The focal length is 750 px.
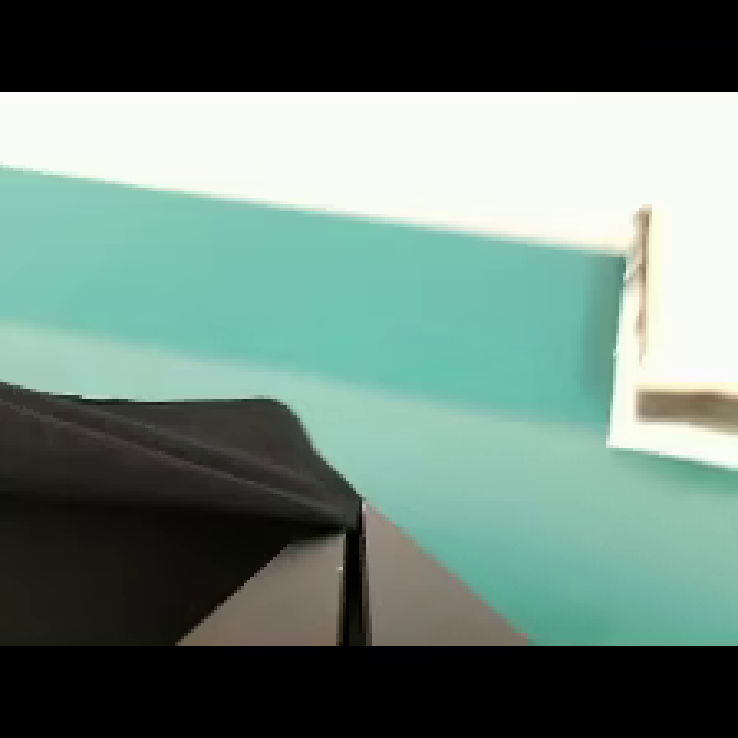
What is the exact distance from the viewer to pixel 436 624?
0.349 feet

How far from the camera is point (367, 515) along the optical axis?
155 millimetres

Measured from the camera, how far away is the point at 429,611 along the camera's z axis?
0.362 ft

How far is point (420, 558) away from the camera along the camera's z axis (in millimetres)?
135

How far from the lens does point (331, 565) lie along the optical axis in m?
0.130

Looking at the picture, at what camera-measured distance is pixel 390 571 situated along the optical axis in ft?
0.416

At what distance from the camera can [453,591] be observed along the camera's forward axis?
120 millimetres

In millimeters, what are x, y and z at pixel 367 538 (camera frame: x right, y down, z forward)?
(9, 24, 141)

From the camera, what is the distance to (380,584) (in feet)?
0.403

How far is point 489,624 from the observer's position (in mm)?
107
